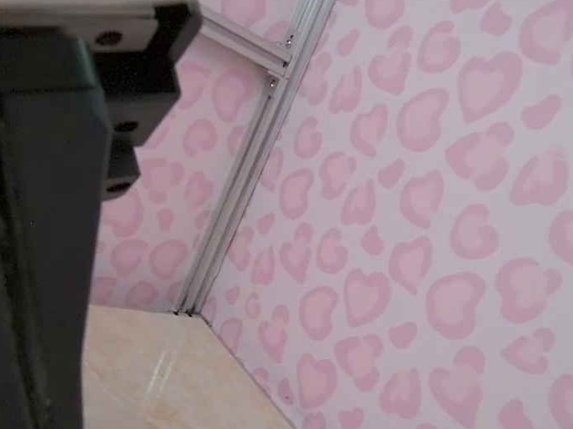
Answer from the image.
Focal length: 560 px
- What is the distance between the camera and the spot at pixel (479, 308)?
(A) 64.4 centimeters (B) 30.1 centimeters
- A
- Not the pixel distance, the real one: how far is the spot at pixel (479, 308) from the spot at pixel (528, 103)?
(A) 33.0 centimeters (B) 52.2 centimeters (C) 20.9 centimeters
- C
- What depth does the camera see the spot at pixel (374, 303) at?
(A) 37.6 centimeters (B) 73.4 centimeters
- B
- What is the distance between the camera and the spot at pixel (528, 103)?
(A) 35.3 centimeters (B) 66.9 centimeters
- B
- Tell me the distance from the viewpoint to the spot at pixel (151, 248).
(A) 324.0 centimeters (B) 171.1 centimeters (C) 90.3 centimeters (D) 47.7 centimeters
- C
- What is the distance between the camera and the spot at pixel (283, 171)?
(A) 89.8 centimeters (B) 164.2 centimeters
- A
